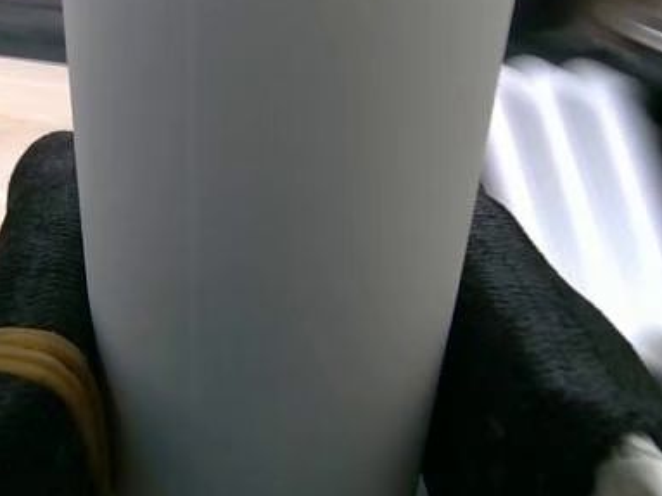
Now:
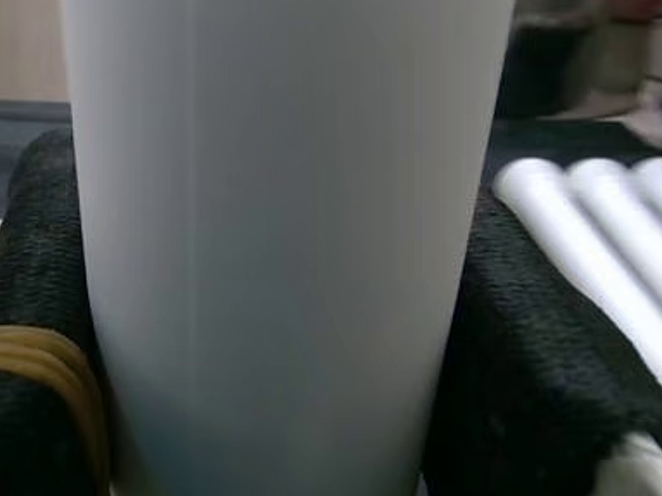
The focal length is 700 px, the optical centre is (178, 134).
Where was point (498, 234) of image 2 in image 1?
on the gripper
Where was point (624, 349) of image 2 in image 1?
on the gripper
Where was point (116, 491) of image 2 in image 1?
on the gripper
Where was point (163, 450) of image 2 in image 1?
on the gripper
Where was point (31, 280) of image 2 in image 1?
on the gripper
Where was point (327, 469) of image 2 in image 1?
on the gripper
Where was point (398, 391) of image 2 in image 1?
on the gripper
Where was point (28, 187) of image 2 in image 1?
on the gripper
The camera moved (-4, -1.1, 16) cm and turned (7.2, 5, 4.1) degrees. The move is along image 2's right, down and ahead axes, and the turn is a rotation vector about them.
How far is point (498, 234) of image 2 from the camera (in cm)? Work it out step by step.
Same point in image 1: it moves with the camera, so can't triangulate
Estimated depth ≈ 7.0 cm
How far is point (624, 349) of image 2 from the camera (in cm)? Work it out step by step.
Same point in image 1: it moves with the camera, so can't triangulate
Estimated depth ≈ 5.8 cm
